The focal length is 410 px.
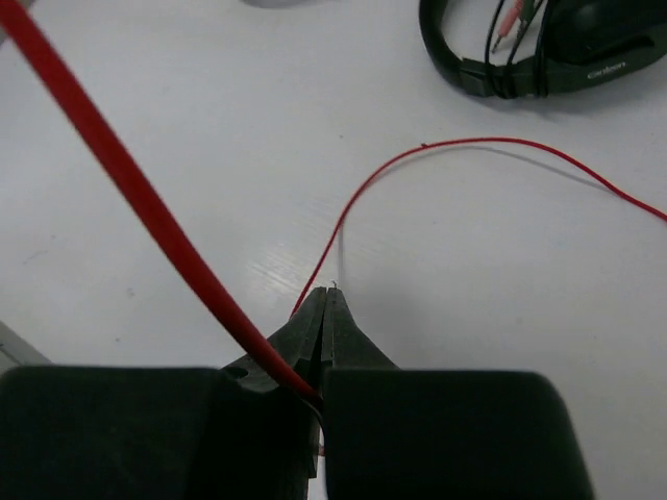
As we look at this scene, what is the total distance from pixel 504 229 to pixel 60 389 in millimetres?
285

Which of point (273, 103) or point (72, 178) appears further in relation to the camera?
point (72, 178)

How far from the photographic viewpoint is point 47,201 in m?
0.41

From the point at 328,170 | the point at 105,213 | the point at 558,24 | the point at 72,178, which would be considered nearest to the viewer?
the point at 558,24

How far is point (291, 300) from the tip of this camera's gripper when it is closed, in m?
0.16

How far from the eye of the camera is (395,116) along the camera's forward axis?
13.18 inches

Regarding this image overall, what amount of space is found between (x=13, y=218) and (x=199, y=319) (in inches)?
10.12

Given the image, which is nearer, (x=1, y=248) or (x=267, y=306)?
(x=267, y=306)

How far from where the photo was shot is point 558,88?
280 millimetres

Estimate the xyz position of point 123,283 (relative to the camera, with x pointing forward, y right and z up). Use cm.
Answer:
(35.3, -19.0, -3.2)

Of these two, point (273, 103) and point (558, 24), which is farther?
point (273, 103)

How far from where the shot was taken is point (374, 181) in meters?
0.32

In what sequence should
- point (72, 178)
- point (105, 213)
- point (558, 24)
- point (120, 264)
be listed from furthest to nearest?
point (72, 178), point (105, 213), point (120, 264), point (558, 24)

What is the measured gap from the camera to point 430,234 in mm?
295

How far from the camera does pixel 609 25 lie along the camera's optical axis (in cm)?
24.3

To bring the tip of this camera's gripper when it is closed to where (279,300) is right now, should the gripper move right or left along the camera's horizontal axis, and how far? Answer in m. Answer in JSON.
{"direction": "left", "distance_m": 0.042}

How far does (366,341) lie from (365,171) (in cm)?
24.4

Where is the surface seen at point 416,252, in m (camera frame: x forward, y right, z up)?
(0.294, 0.053, -0.004)

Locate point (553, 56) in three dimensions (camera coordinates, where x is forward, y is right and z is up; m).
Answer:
(0.266, 0.139, 0.125)

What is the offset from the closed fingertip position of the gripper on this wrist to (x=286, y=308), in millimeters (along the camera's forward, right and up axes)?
(157, -36, -27)

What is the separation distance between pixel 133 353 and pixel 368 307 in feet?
0.64

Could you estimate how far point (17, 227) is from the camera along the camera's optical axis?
408mm

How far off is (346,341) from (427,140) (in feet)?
0.84

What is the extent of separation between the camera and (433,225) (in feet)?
0.98

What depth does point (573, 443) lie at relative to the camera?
0.03 m

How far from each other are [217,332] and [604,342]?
26.5 cm

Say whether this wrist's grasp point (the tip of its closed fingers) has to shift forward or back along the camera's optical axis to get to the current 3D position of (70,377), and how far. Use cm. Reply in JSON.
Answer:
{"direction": "back", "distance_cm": 11.5}
